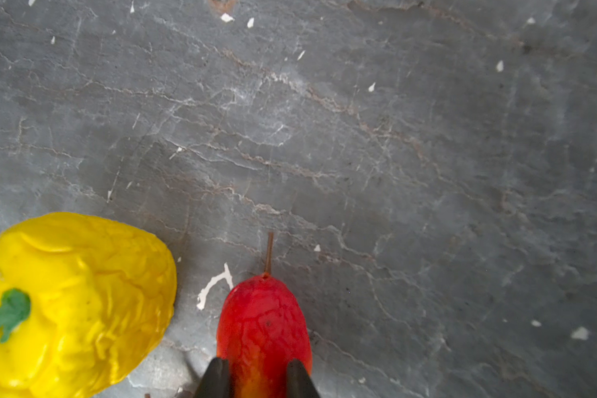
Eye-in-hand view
If the image centre were the origin and the x-axis pointed left, would the green stem at pixel x=12, y=314's x value be positive or negative?
Answer:
Positive
From the camera's perspective, if the gripper moves sideways to knock the green stem at pixel x=12, y=314 aside, is the gripper side farthest from the green stem at pixel x=12, y=314 its right or left?
Answer:
Right
After a horizontal flip of this photo, the gripper would be on which side of the bumpy yellow fruit at pixel x=68, y=305: left or right?
Answer:
Left
Want the bumpy yellow fruit at pixel x=68, y=305 farther from the image centre? Push it from which side, left or right?
Answer:
Right
